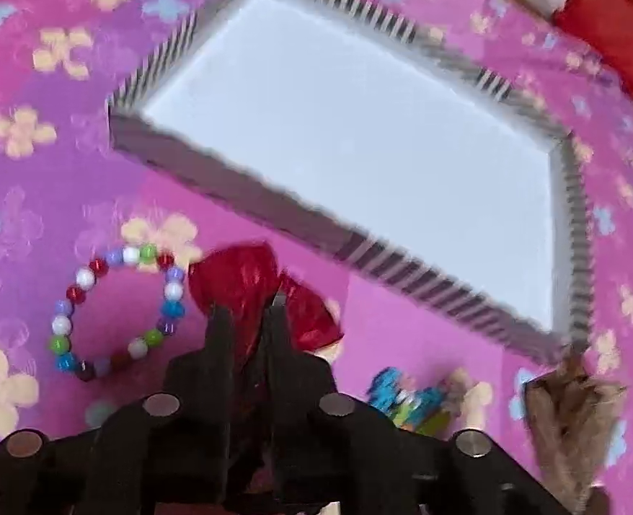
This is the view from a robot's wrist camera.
The surface at <34, 138> and the surface at <362, 230> sit about eight inches from each other.
The vector from the surface at <293, 273> to the surface at <401, 167> has a length of five inches.
The camera depth at the surface at <450, 117> is fourteen inches.
